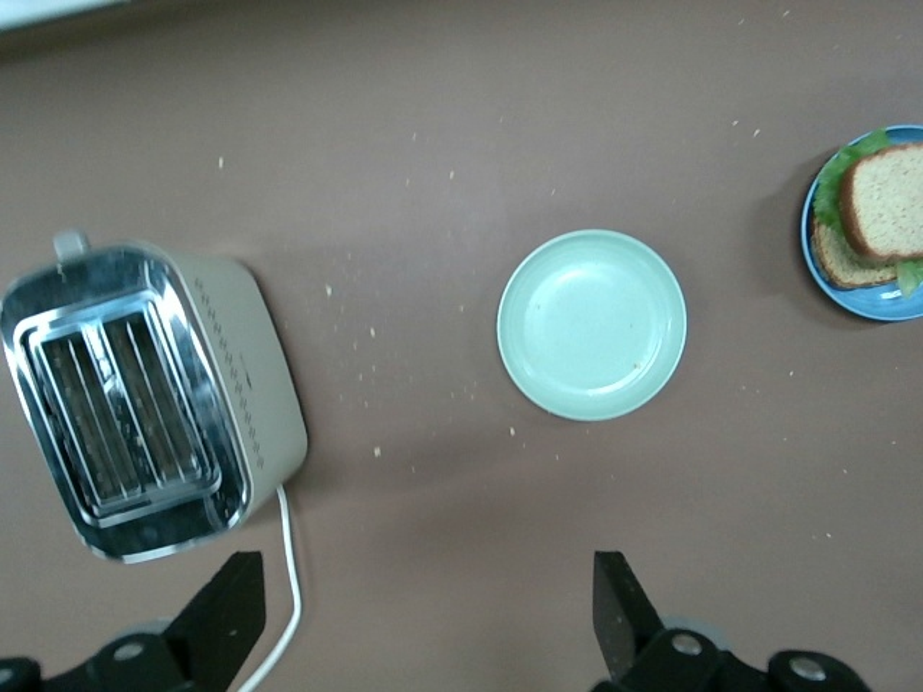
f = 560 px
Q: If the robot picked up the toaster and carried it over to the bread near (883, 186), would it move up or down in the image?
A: up
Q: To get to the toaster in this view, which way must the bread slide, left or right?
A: left
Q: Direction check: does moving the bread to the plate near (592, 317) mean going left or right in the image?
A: left
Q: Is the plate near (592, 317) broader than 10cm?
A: yes
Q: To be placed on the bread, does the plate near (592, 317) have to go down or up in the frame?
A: up
